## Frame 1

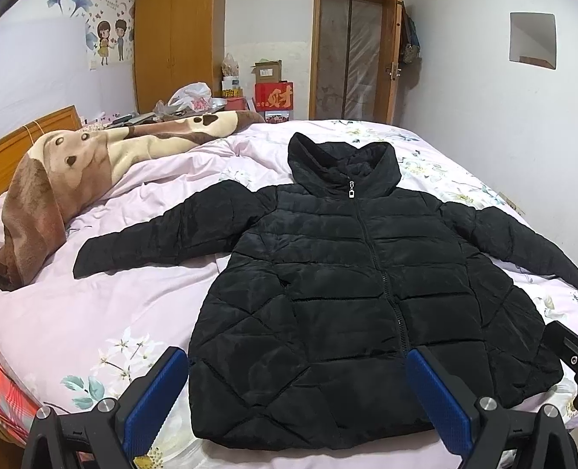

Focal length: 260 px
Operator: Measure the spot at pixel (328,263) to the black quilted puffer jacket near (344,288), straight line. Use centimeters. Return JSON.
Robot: {"result_cm": 5.6}
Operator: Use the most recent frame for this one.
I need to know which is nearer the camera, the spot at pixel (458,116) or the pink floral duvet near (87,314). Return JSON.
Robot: {"result": "pink floral duvet near (87,314)"}
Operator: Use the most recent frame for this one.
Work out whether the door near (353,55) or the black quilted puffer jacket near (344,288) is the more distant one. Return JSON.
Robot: {"result": "door"}
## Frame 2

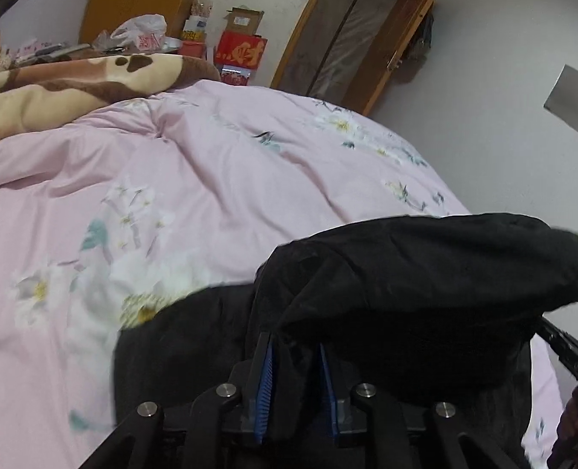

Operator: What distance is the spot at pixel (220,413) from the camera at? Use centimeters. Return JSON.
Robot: {"result_cm": 6.2}
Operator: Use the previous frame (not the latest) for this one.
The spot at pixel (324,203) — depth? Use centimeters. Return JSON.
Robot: {"result_cm": 54.1}
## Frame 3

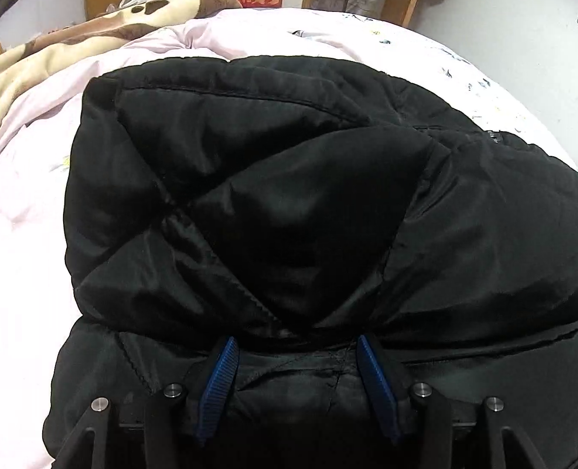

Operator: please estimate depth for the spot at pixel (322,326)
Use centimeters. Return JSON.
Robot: {"result_cm": 10.0}
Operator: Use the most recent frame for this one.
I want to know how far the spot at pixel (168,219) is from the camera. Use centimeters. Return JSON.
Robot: {"result_cm": 10.5}
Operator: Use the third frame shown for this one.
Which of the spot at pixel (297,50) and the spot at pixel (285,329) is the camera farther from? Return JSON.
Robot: {"result": "spot at pixel (297,50)"}
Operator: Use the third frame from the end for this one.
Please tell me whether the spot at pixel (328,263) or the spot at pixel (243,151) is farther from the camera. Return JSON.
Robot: {"result": "spot at pixel (243,151)"}
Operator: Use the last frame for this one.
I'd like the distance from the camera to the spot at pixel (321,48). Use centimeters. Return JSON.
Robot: {"result_cm": 36.2}
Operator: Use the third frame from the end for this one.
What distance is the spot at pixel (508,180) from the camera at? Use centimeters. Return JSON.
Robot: {"result_cm": 111.9}
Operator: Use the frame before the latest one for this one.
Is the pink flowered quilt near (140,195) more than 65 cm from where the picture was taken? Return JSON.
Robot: {"result": false}
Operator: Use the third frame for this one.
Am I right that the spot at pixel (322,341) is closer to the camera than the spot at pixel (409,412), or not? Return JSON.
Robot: {"result": false}
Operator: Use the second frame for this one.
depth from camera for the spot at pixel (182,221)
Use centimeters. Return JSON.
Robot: {"result_cm": 31.0}
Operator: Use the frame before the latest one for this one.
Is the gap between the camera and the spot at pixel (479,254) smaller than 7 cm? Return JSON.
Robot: {"result": false}
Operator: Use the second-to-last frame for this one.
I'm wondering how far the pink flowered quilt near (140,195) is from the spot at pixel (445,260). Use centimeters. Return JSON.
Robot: {"result_cm": 33.6}
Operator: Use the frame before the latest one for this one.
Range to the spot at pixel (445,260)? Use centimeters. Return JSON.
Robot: {"result_cm": 11.2}
